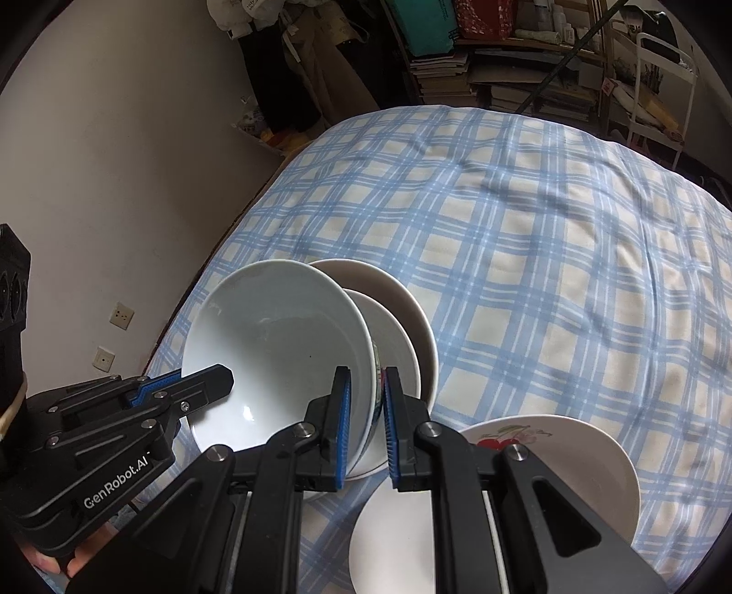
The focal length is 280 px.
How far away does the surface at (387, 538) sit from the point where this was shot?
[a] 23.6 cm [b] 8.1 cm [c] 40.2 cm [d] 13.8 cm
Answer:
[d]
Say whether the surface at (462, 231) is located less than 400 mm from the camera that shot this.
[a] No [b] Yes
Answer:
[b]
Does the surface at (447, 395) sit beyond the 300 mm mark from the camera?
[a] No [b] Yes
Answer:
[a]
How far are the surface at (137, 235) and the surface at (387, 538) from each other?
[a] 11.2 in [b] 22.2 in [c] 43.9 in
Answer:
[c]
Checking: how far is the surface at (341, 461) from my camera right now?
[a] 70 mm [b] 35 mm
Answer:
[a]
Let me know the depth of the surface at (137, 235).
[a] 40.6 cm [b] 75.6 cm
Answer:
[b]
